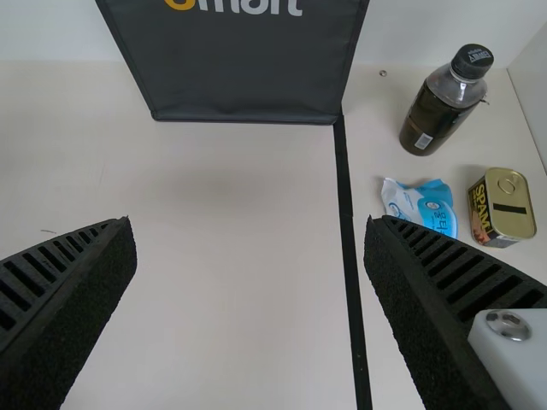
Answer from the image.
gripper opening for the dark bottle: 72 millimeters
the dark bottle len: 166 millimeters
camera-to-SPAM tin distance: 428 millimeters
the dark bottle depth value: 416 millimeters
